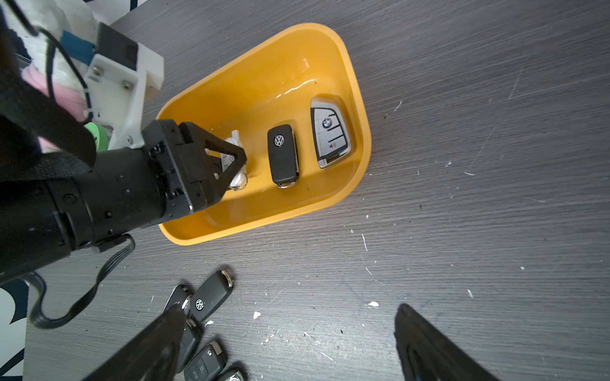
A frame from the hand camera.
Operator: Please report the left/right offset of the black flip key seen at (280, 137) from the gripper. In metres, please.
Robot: left: 0.020 m
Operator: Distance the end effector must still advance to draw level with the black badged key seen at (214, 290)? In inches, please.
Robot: approximately 5.0 in
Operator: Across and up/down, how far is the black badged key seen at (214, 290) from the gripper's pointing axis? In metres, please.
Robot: left: 0.104 m; down: 0.137 m
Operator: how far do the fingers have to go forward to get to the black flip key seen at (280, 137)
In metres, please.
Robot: approximately 0.183 m
